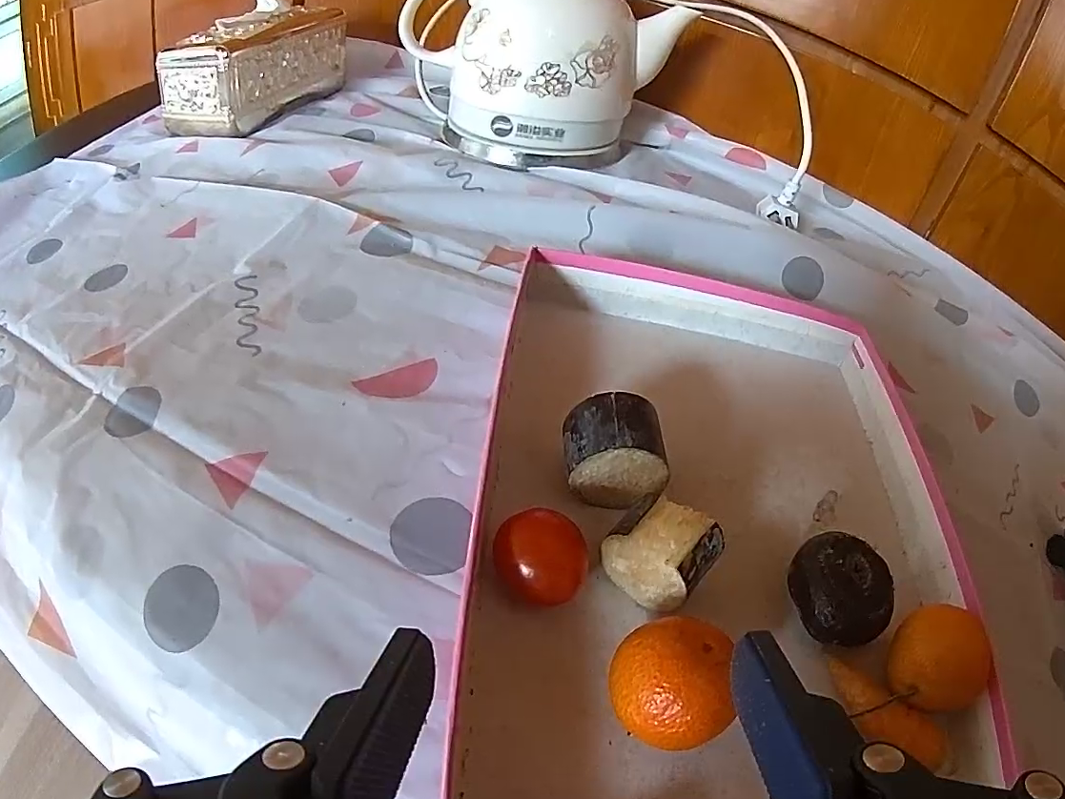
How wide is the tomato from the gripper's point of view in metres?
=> 0.029 m
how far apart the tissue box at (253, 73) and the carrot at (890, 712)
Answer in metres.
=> 0.606 m
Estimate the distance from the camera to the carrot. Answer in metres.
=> 0.168 m
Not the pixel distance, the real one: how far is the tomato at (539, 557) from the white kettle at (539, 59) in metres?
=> 0.355 m
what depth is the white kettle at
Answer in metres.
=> 0.330 m
